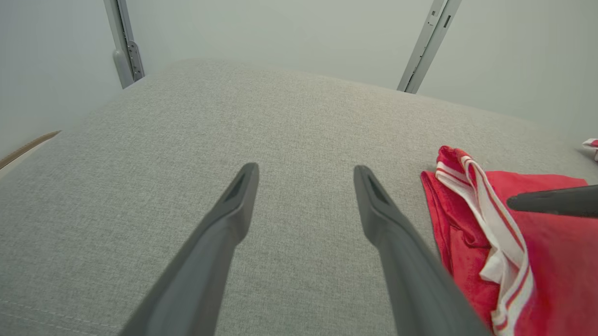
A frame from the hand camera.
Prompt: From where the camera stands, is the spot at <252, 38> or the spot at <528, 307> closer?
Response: spot at <528, 307>

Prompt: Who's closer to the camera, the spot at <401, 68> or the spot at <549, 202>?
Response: spot at <549, 202>

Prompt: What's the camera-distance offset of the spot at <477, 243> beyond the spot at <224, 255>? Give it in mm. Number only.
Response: 131

